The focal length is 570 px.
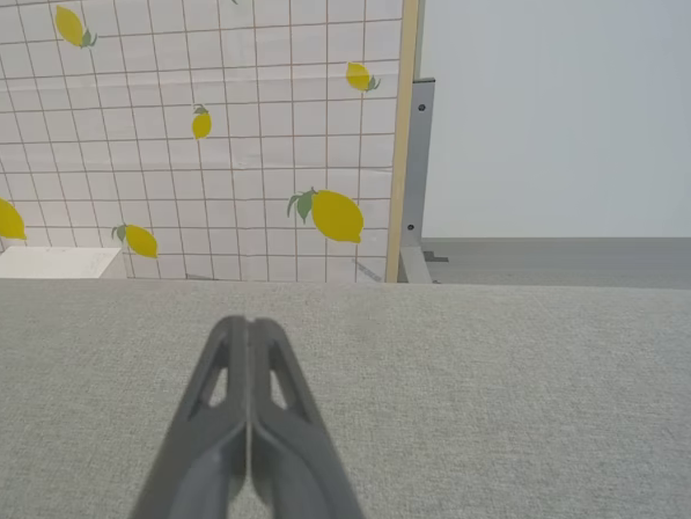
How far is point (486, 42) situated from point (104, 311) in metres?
0.796

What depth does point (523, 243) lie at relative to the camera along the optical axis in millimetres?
1134

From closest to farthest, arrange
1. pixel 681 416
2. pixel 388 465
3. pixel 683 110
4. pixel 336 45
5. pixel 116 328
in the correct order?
1. pixel 388 465
2. pixel 681 416
3. pixel 116 328
4. pixel 336 45
5. pixel 683 110

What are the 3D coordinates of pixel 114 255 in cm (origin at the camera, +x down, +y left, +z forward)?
(-0.8, 38.8, 92.0)

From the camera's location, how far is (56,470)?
24.6 cm

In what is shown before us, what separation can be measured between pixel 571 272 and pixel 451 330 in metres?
0.849

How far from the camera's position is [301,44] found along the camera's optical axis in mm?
795

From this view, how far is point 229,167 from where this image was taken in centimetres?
87.2

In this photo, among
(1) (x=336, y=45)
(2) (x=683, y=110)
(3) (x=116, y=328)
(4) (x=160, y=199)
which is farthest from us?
(2) (x=683, y=110)

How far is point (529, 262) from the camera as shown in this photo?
1151 millimetres

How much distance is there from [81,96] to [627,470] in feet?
2.706

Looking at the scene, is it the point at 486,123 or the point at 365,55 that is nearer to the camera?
the point at 365,55

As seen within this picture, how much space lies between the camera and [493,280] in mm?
1167

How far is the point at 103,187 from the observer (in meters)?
0.886

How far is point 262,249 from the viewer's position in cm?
93.9

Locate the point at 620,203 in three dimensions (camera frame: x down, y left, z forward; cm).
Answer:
(-9.5, -46.5, 109.8)

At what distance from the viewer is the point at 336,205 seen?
90.2 cm

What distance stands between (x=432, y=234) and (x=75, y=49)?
2.276ft

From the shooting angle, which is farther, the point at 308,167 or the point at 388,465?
the point at 308,167

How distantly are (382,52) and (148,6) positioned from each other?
32.6cm

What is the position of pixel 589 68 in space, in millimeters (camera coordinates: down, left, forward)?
(-296, -374, 992)

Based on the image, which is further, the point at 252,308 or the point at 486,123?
the point at 486,123

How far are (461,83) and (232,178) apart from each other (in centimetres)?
40.8
